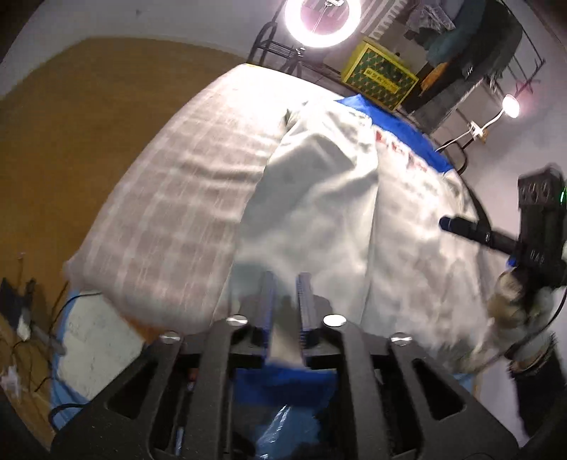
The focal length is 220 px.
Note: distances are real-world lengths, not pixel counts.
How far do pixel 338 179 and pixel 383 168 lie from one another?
17.3 centimetres

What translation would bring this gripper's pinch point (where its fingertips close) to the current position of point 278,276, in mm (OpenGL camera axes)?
(-5, -18, -89)

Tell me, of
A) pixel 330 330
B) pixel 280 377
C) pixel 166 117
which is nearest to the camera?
pixel 330 330

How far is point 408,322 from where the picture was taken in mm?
247

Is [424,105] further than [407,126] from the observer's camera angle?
Yes

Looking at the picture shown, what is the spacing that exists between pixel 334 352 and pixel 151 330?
197mm

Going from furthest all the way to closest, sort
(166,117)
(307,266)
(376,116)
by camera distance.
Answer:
(166,117), (376,116), (307,266)

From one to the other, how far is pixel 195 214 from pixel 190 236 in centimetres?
2.8

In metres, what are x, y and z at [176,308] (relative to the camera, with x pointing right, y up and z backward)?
(-0.105, -0.081, -0.185)

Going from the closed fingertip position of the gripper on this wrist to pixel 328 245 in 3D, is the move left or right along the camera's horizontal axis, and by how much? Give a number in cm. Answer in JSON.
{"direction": "right", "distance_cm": 5.2}

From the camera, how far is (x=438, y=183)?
52.0 cm

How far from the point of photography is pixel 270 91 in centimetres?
44.2

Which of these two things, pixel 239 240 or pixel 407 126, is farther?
pixel 407 126

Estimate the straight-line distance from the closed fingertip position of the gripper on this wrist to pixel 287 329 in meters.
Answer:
0.101

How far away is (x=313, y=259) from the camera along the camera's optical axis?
234mm

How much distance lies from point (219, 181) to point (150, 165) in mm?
106

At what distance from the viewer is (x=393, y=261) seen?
0.298 metres

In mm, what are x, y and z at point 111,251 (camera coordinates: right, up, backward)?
(-191, -29, -185)

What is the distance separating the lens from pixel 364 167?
0.345m

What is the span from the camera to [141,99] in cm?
68.7

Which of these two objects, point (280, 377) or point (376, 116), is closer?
point (280, 377)

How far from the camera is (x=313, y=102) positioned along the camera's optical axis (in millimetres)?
389

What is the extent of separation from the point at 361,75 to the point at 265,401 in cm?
124.2

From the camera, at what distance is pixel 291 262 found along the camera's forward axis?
22.8 centimetres

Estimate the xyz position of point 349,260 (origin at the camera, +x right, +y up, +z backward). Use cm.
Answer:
(7.7, -4.1, -24.7)

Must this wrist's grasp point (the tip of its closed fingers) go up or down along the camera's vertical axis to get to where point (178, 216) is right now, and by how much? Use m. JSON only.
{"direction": "up", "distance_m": 0.046}

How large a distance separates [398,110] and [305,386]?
1416 mm
